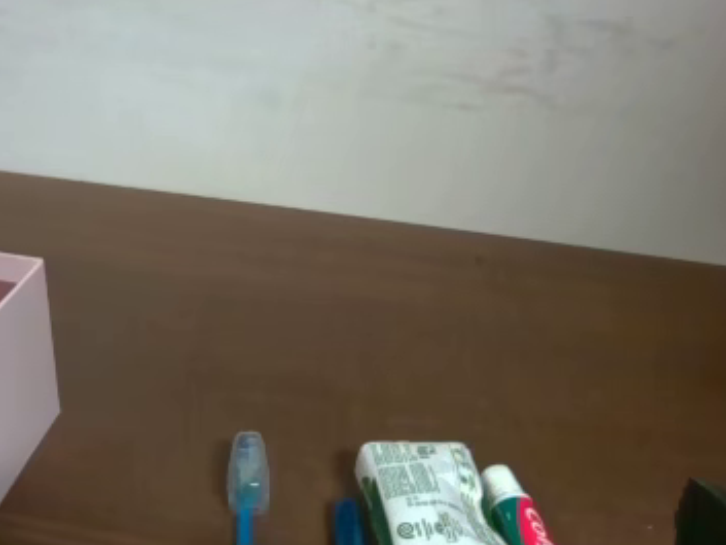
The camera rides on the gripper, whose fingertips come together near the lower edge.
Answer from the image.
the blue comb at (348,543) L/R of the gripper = Right.
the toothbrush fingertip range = 22 cm.
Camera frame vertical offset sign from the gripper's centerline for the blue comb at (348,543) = Down.
